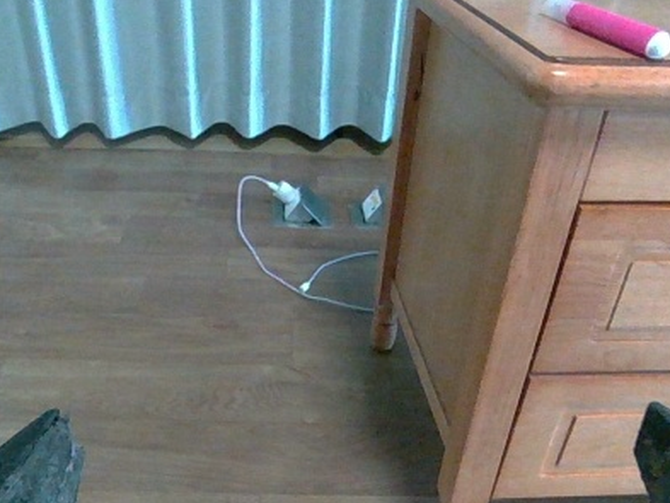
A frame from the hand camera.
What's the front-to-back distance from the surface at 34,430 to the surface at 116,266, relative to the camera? 1054 mm
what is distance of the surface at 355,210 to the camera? 1394 mm
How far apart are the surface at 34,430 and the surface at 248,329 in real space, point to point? 937 mm
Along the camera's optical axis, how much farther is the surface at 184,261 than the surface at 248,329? 159 mm
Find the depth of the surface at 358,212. 1386 mm
